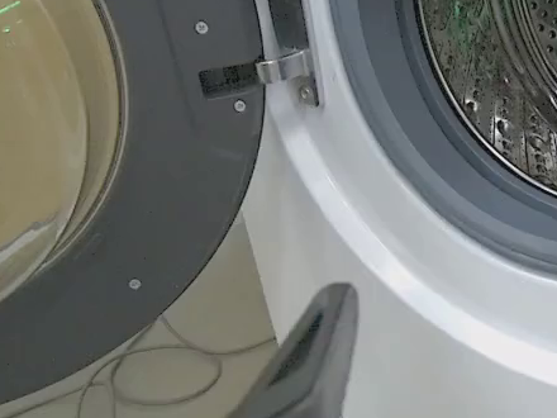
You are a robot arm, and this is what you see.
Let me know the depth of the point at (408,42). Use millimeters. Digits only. 470
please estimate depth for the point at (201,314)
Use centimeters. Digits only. 102.8
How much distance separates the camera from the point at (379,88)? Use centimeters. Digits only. 44.4
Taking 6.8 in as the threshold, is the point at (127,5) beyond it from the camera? yes
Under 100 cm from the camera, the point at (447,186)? yes
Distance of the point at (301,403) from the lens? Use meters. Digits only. 0.085
